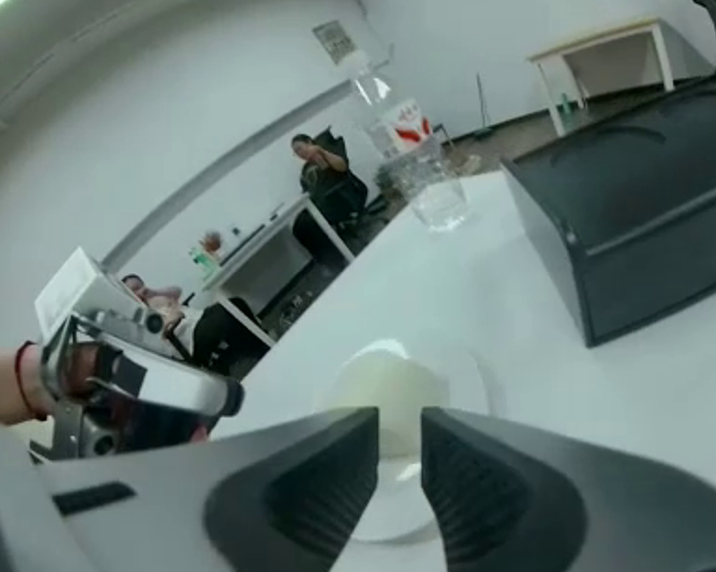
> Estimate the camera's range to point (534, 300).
Around 0.18 meters.
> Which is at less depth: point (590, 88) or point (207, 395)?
The nearer one is point (207, 395).
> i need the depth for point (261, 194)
Maybe 2.74 meters.
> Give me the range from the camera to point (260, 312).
About 2.82 meters from the camera.
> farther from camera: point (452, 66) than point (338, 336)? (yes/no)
yes
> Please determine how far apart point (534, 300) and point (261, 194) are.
Somewhere around 2.94 meters.
